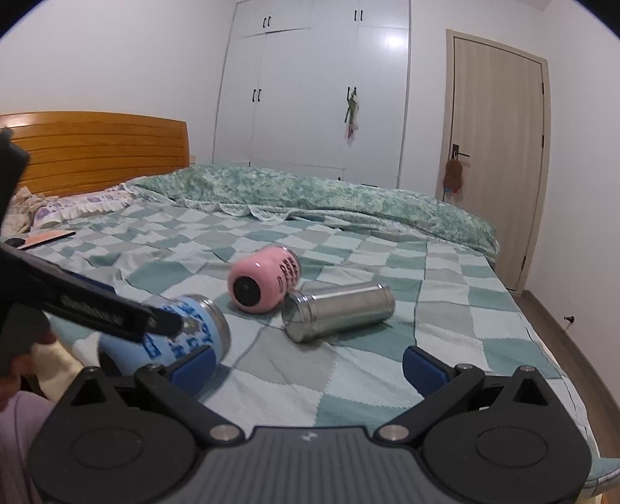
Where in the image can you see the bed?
(387, 372)
